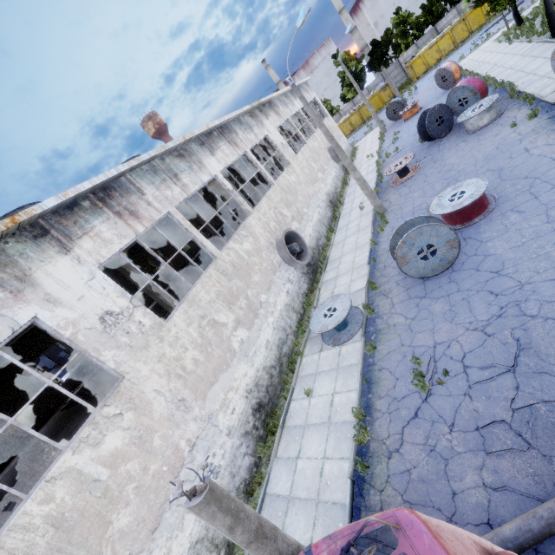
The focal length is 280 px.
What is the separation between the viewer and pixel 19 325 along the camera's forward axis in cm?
650

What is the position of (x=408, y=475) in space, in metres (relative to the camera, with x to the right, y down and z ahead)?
(2.94, 4.43, 6.20)

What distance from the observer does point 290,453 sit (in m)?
8.83

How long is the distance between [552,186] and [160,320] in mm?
13683

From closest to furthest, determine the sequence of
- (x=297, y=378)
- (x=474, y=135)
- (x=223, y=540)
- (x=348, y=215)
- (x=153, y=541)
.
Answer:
1. (x=153, y=541)
2. (x=223, y=540)
3. (x=297, y=378)
4. (x=474, y=135)
5. (x=348, y=215)

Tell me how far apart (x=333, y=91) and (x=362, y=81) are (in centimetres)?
3016

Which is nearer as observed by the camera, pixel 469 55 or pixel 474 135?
pixel 474 135

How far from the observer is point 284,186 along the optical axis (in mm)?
18547

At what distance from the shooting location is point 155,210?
1049cm

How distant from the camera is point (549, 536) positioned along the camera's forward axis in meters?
4.23

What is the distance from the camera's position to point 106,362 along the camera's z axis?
7.45 m

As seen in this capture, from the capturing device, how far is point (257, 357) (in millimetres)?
11164

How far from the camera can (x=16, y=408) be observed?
18656 millimetres

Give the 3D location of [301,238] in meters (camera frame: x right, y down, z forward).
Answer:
(1.39, -2.30, 16.17)

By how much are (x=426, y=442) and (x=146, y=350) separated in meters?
7.75

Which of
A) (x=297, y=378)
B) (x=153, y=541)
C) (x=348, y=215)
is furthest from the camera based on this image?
(x=348, y=215)

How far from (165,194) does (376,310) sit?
31.4 feet

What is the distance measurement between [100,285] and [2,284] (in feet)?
6.66

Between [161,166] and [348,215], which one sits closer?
[161,166]

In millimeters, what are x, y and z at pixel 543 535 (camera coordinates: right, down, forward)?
(4056, 3937, 4234)

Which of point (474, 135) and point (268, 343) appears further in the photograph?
point (474, 135)

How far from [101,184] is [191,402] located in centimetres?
763

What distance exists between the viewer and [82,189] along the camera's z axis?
8391 millimetres
